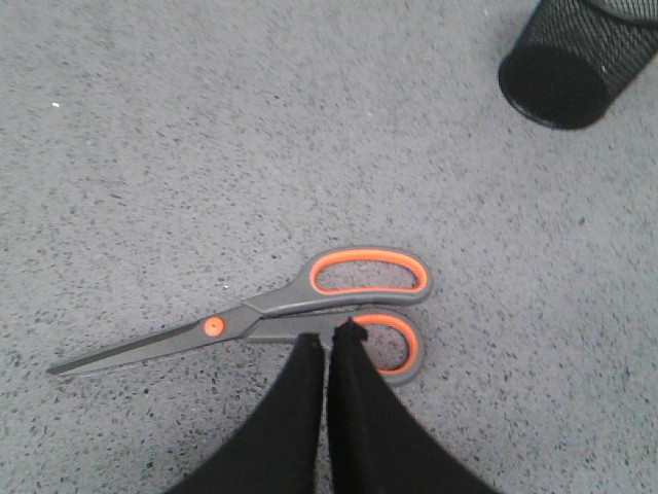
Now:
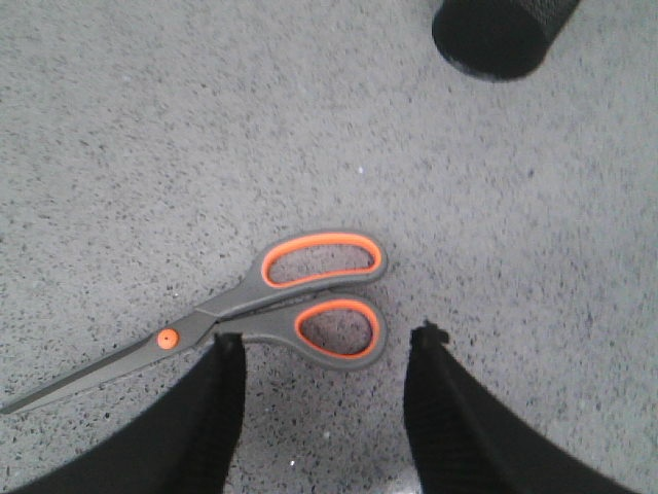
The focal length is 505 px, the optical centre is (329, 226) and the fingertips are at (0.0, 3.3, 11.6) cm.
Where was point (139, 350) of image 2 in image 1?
[186, 333]
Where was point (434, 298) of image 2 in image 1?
[473, 329]
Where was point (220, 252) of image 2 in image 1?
[272, 253]
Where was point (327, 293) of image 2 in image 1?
[370, 307]
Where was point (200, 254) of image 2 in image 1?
[254, 252]
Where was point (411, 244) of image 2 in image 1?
[456, 272]
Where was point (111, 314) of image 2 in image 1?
[163, 296]
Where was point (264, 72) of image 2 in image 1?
[334, 92]
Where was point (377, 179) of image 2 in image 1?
[430, 206]
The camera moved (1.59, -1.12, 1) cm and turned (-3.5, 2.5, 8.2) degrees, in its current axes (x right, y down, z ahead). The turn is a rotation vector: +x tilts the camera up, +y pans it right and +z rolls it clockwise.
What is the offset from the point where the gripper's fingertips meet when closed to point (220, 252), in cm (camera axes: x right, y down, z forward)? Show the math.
Same point in image 1: (272, 253)
Lens distortion: small
Without the rotation = (272, 253) rotated by (3.5, -2.5, -8.2) degrees = (252, 232)
Parallax in x = 252 − 220 = 32 px
Pixels from centre = 252 − 329 = -77 px
Depth = (focal length × move right − pixels from centre × move ahead) / parallax = (505 × 1.59 − (-77) × 1) / 32 = (802.95 − (-77)) / 32 = 879.95 / 32 = 27.5 cm
Right of the camera = (x − centre x) × depth / focal length = (220 − 329) × 27.5 / 505 = -5.9 cm
Down from the camera = (y − centre y) × depth / focal length = (252 − 226) × 27.5 / 505 = 1.4 cm
Offset = (right, down, depth) − fingertips = (-5.9, 1.4, 27.5) − (0.0, 3.3, 11.6) = (-5.9, -1.9, 15.9) cm
Between the fingers? no
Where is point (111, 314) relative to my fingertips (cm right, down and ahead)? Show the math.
Same point in image 1: (163, 296)
Lens distortion: small
Without the rotation = (163, 296) rotated by (3.5, -2.5, -8.2) degrees = (149, 290)
Parallax in x = 149 − 111 = 38 px
Pixels from centre = 149 − 329 = -180 px
Depth = (focal length × move right − pixels from centre × move ahead) / parallax = (505 × 1.59 − (-180) × 1) / 38 = (802.95 − (-180)) / 38 = 982.95 / 38 = 25.9 cm
Right of the camera = (x − centre x) × depth / focal length = (111 − 329) × 25.9 / 505 = -11.2 cm
Down from the camera = (y − centre y) × depth / focal length = (314 − 226) × 25.9 / 505 = 4.5 cm
Offset = (right, down, depth) − fingertips = (-11.2, 4.5, 25.9) − (0.0, 3.3, 11.6) = (-11.2, 1.2, 14.3) cm
Between the fingers? no
